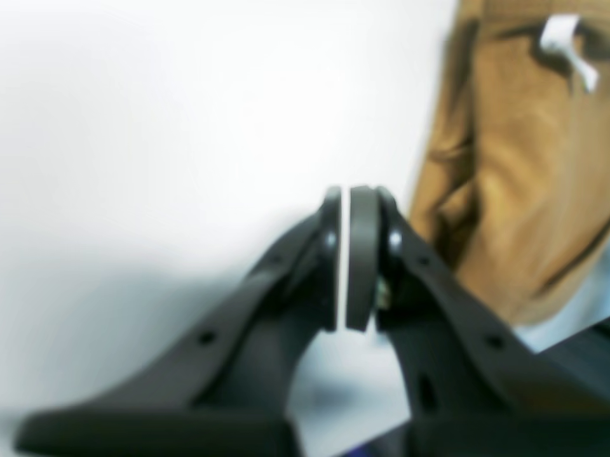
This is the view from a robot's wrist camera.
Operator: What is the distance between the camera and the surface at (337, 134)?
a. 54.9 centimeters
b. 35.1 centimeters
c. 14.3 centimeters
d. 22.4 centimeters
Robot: c.
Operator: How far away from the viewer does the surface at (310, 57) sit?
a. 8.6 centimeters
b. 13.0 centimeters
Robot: b.
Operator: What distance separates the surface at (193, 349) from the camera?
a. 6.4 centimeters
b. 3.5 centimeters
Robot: a.
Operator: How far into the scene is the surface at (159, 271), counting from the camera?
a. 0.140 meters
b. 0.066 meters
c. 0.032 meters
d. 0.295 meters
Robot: a.
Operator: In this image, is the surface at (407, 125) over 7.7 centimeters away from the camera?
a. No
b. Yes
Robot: b.
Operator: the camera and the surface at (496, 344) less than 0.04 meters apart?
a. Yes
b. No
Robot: b.
